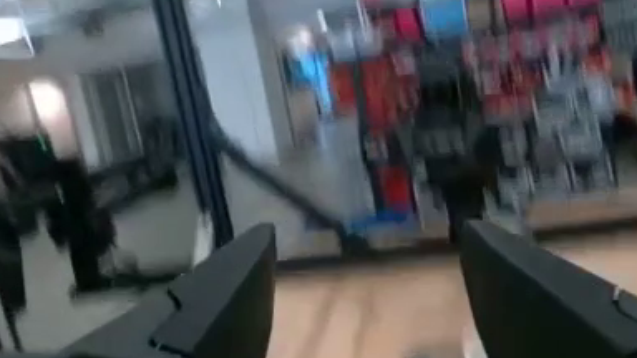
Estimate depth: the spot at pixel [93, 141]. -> 4.90 metres from the camera.
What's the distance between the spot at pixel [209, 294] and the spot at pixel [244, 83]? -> They're about 5.32 metres apart.
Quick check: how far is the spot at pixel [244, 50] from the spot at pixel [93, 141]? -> Roughly 1.65 metres in a straight line.
